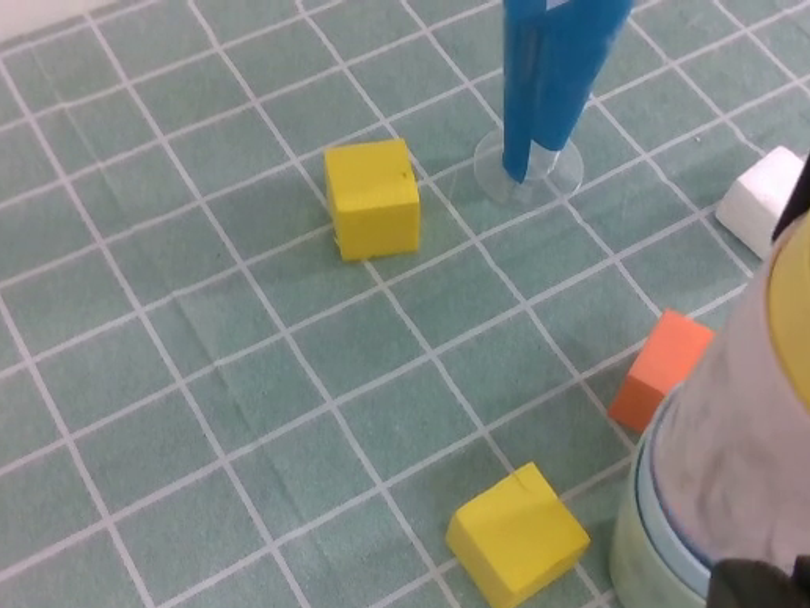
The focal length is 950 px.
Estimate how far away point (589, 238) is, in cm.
46.7
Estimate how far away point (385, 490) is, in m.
0.396
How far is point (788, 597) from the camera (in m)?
0.101
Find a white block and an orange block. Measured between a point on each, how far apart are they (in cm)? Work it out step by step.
White block: at (754, 203), depth ≈ 44.7 cm
Orange block: at (671, 354), depth ≈ 38.1 cm
Offset in the image plane ≈ 9.1 cm
Depth offset = 44.7 − 38.1 = 6.6 cm
Straight-line distance = √(offset in the image plane² + depth offset²) = √(9.1² + 6.6²) = 11.2 cm
